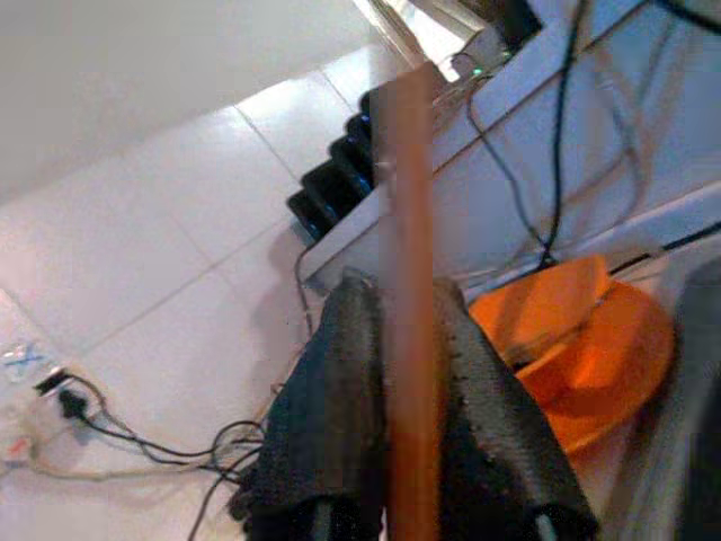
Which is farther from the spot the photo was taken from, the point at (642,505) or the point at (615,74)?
the point at (615,74)

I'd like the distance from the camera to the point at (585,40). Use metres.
0.370 m

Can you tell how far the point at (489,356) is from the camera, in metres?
0.068 m

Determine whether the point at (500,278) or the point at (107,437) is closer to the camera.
the point at (500,278)

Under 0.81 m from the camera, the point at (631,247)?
yes

